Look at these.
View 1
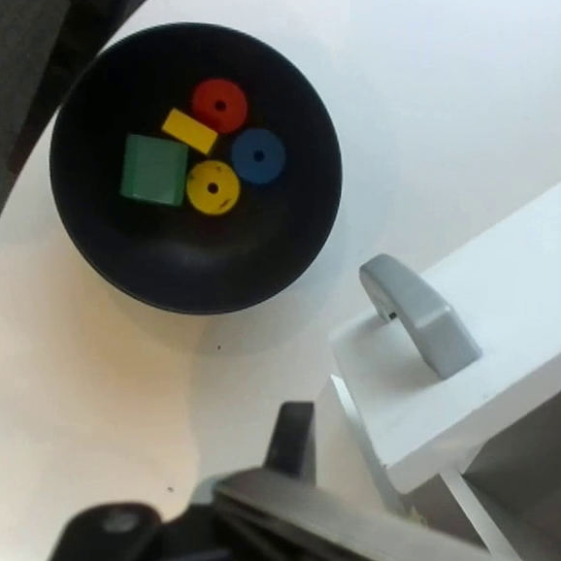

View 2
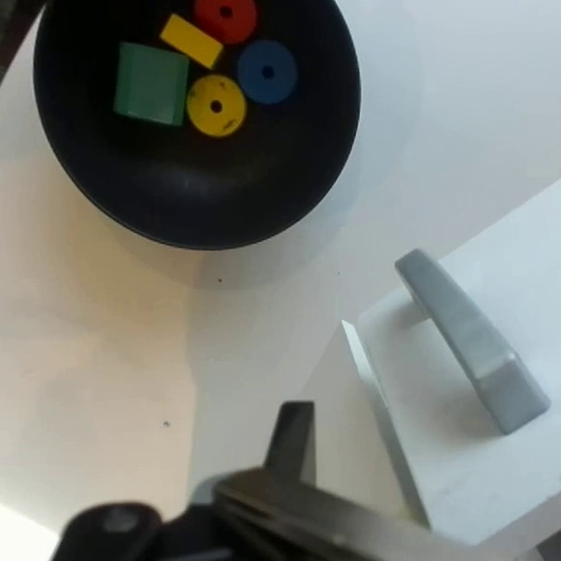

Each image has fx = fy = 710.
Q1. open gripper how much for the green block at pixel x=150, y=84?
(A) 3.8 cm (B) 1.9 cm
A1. (A) 3.8 cm

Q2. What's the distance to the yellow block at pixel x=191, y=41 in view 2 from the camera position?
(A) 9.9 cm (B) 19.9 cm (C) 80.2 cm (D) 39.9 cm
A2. (D) 39.9 cm

